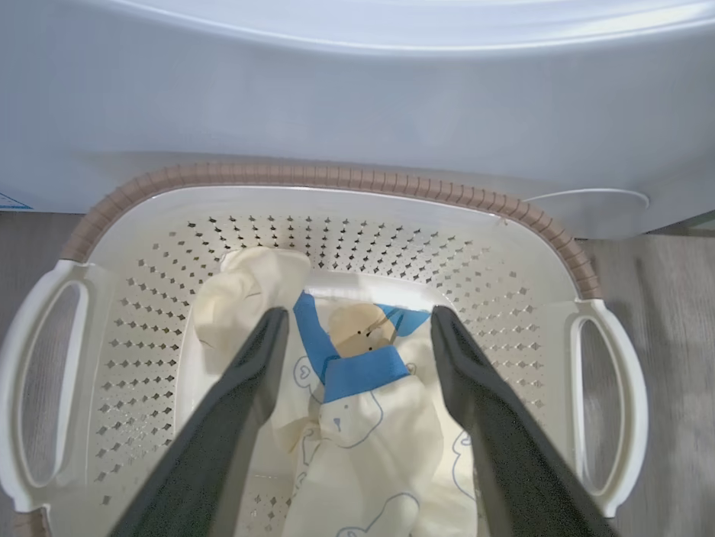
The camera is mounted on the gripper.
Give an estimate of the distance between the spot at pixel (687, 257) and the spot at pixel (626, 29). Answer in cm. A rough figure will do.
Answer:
Straight line: 44 cm.
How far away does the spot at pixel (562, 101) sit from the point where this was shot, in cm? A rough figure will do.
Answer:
The depth is 16 cm.
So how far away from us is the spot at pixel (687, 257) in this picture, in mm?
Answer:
The spot at pixel (687, 257) sits about 427 mm away.
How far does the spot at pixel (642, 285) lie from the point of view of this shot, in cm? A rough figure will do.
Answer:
I'd estimate 41 cm.
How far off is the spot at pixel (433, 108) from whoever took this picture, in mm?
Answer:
Depth: 166 mm.
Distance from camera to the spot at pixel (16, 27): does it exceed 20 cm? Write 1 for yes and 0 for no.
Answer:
0
